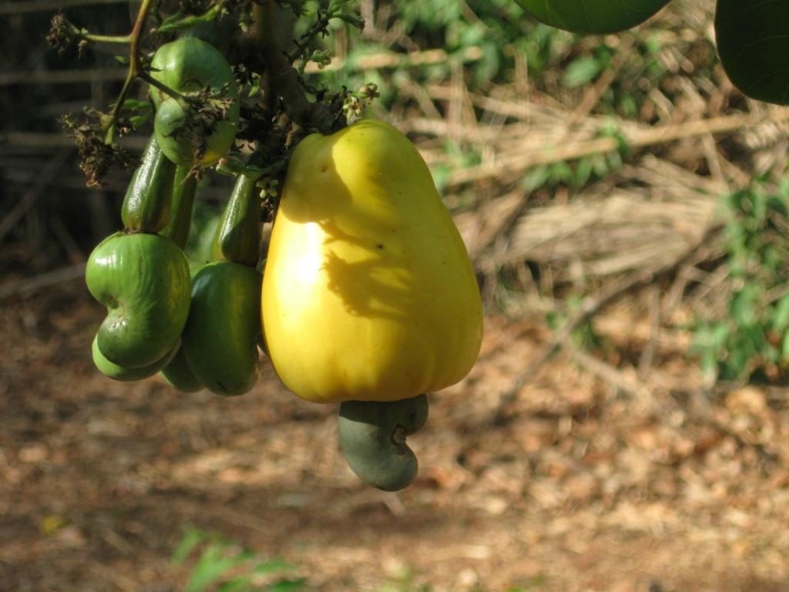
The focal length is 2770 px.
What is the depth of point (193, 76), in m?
0.733
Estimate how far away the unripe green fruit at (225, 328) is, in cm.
76.9
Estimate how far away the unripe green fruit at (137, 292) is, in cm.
76.0
